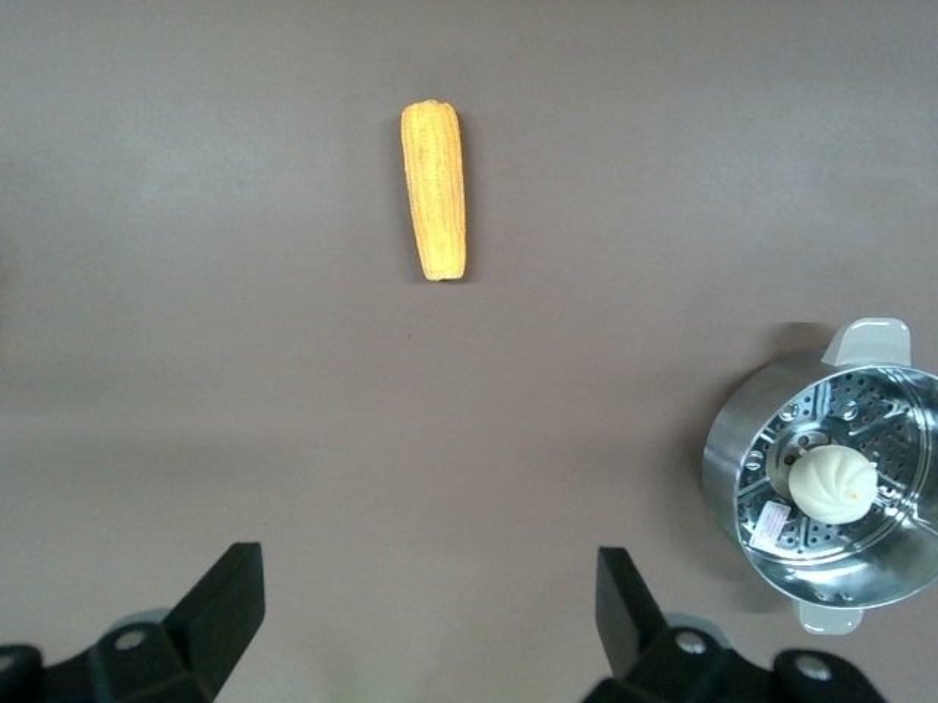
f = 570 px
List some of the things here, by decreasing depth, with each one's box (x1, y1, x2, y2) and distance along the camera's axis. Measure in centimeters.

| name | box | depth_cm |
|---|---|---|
| metal steamer pot | [704, 318, 938, 634] | 57.8 |
| yellow corn cob | [402, 101, 466, 281] | 48.1 |

